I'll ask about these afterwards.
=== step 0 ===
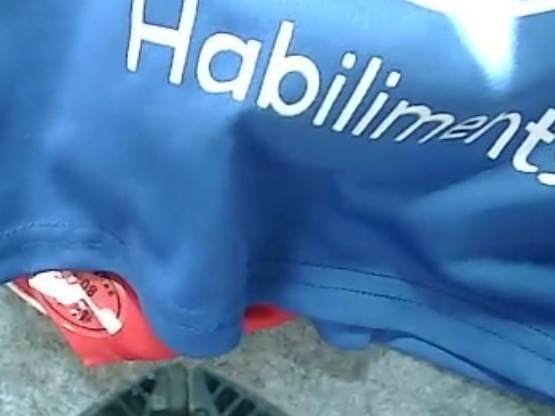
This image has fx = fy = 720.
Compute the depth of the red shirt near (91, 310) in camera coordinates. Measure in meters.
0.233 m.
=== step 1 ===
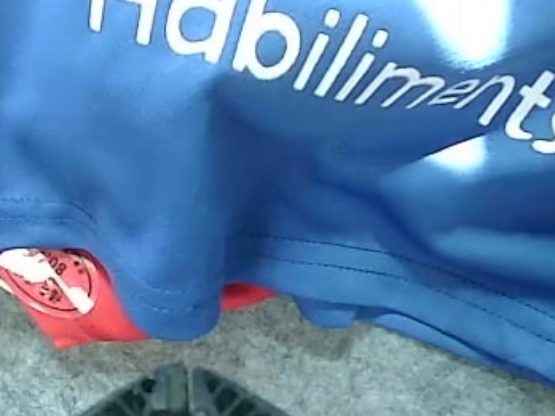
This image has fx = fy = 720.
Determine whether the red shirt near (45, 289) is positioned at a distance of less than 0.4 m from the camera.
Yes.
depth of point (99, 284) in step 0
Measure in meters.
0.230 m.
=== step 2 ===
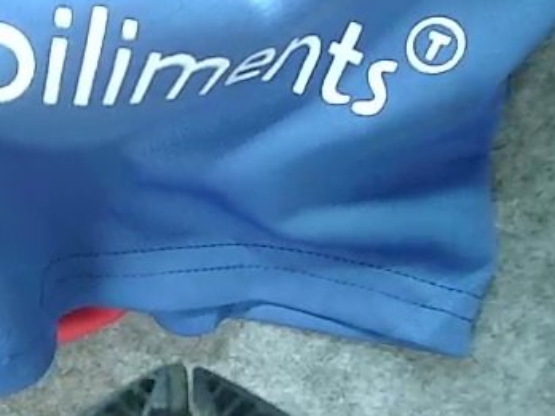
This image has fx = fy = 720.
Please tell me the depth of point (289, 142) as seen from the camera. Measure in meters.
0.171 m.
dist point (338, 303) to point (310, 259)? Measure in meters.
0.015 m.
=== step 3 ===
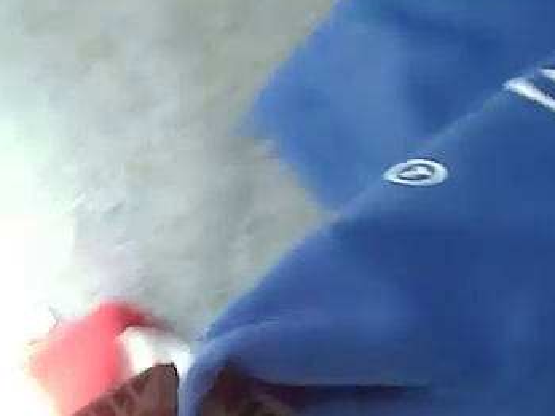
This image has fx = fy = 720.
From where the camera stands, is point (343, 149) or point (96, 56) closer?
Point (343, 149).
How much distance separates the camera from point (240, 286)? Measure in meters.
0.291 m.
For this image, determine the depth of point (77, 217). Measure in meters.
0.310 m.
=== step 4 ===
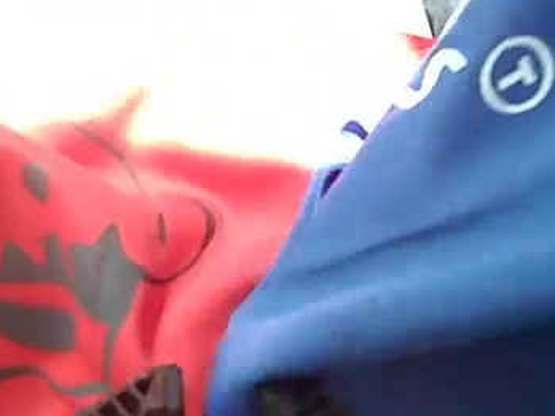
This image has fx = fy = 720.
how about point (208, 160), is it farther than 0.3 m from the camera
No.
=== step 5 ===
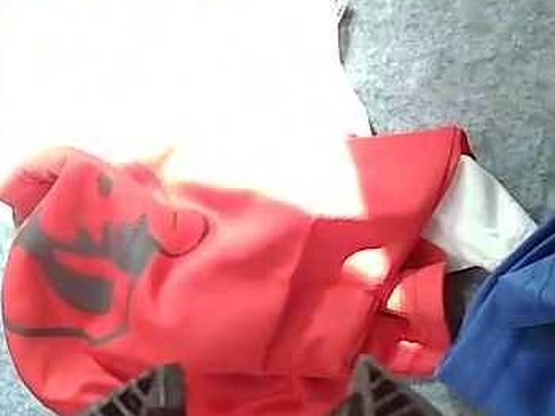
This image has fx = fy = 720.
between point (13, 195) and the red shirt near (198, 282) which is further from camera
Point (13, 195).
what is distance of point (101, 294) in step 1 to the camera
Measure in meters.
0.217 m.
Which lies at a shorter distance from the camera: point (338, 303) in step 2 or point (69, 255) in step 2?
Point (69, 255) in step 2.
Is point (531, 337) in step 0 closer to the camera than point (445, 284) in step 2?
No.
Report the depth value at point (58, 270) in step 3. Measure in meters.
0.307 m.
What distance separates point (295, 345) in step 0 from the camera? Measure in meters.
0.246 m.
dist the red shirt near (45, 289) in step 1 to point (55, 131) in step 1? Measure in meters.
0.061 m.
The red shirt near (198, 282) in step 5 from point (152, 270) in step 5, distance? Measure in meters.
0.018 m.
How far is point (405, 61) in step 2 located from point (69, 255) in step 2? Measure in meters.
0.091 m.
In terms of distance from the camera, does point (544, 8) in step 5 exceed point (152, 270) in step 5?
Yes.
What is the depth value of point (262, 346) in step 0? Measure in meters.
0.247 m.
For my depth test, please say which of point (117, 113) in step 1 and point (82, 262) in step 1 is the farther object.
Point (82, 262) in step 1.
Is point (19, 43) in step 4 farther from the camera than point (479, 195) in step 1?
Yes.
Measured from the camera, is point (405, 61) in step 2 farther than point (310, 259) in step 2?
No.
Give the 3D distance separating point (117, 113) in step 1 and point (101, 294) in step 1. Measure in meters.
0.076 m.
